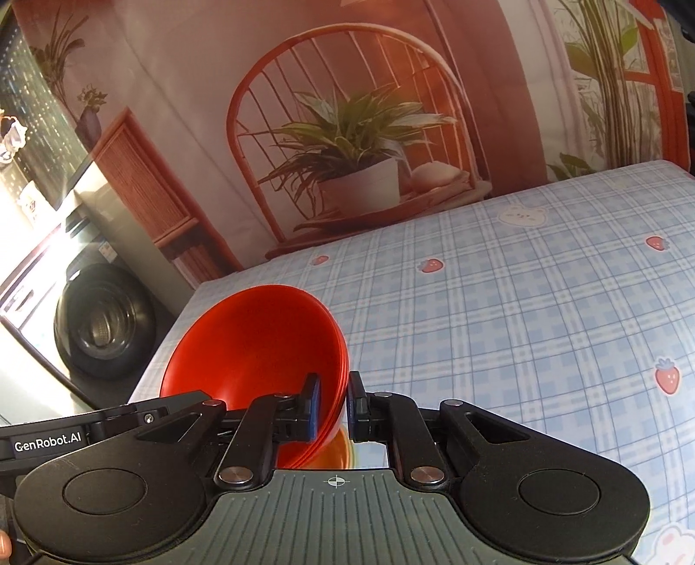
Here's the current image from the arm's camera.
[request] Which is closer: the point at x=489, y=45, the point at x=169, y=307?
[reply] The point at x=489, y=45
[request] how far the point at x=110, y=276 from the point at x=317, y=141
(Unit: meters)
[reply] 1.176 meters
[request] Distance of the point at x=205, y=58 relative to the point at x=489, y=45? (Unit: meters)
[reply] 0.460 meters
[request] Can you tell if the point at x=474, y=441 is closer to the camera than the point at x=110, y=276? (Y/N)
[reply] Y
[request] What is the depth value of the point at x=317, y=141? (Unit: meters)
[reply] 0.504 meters
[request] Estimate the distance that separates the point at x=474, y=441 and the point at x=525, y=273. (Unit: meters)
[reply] 0.280 meters
